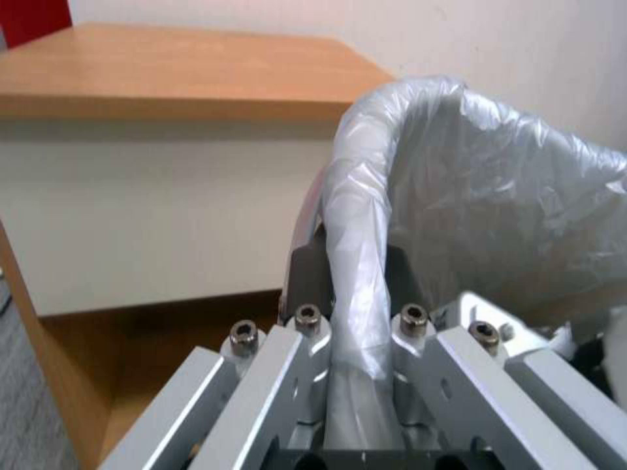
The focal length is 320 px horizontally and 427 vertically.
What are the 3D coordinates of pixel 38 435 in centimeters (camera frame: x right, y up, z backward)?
(-44.1, -24.0, -50.8)

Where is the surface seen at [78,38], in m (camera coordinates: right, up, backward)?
(-0.282, 0.177, -0.378)

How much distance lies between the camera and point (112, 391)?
1.570ft

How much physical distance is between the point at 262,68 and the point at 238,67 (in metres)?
0.025

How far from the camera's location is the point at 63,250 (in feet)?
0.919

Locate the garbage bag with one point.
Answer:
(490, 196)

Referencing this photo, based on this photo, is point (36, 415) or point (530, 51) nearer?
point (36, 415)

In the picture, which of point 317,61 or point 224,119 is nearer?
point 224,119

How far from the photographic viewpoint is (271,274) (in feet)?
1.149

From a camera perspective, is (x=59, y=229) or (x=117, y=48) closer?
(x=59, y=229)

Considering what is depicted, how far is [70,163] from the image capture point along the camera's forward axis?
250mm

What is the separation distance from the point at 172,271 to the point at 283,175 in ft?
0.437

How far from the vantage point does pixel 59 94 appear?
225 mm

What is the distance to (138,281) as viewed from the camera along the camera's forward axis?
12.37 inches

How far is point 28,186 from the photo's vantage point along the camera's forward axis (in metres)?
0.250

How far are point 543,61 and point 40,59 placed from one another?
3.072 feet

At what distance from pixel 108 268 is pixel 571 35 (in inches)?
38.72

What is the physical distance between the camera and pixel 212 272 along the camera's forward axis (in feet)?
1.088
